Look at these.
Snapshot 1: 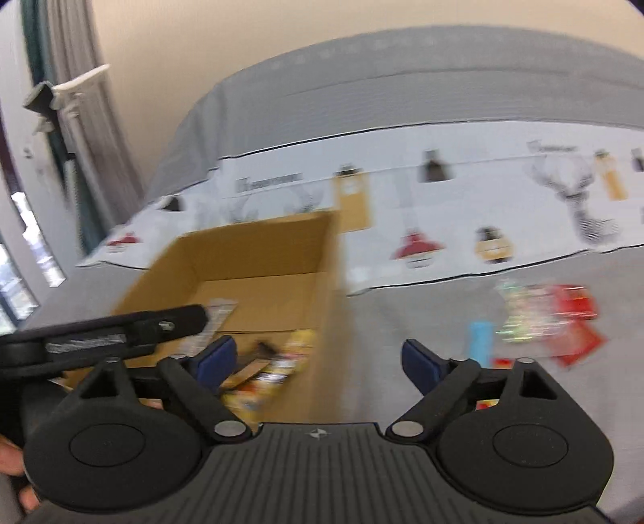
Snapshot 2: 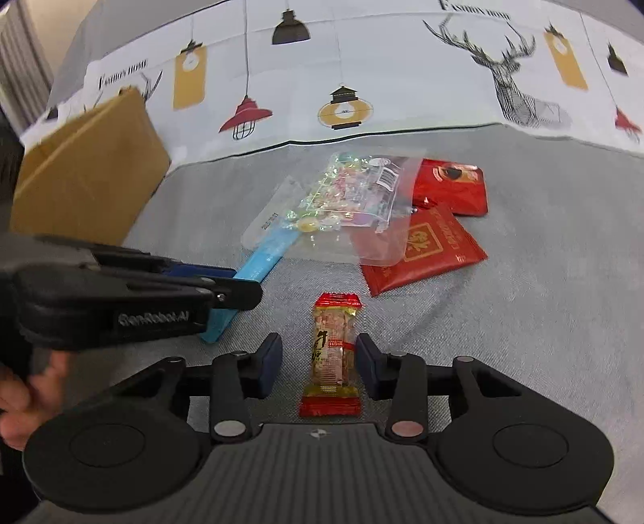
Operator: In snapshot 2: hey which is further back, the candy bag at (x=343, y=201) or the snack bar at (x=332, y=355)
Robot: candy bag
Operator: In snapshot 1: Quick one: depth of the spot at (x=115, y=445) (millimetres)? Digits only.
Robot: 43
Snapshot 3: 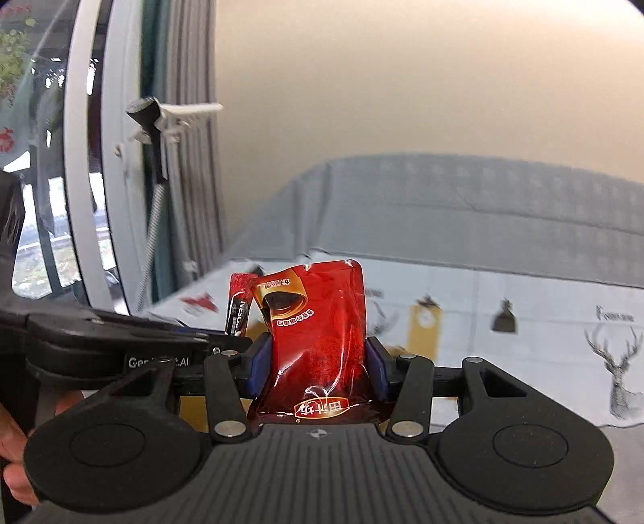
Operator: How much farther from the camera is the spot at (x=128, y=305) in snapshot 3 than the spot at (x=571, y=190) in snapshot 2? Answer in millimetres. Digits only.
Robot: 831
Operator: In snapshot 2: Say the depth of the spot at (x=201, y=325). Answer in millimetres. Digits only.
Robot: 121
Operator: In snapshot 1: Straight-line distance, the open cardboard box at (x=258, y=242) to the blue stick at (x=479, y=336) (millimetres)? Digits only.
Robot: 351
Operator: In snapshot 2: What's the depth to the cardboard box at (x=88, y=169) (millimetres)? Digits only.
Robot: 217
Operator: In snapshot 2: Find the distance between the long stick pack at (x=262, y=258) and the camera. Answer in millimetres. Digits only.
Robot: 210
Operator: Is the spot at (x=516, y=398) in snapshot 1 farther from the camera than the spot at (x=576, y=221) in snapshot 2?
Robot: No
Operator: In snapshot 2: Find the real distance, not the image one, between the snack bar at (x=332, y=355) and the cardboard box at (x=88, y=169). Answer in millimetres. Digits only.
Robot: 285
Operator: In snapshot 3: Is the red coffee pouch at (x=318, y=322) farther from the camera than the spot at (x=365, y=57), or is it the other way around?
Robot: spot at (x=365, y=57)
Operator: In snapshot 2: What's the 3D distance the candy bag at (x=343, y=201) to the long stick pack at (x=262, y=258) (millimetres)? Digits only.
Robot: 78
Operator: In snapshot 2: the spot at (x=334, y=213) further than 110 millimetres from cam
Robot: Yes
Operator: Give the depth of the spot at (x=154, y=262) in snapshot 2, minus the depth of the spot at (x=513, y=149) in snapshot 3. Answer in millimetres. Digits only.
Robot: -454
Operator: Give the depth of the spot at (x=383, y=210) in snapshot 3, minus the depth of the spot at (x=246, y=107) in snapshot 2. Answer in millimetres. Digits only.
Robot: 290
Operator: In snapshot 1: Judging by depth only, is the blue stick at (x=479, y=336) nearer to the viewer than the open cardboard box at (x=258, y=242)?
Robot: Yes
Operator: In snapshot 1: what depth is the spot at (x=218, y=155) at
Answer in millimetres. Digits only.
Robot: 605
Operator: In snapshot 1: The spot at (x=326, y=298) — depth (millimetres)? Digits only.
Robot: 272
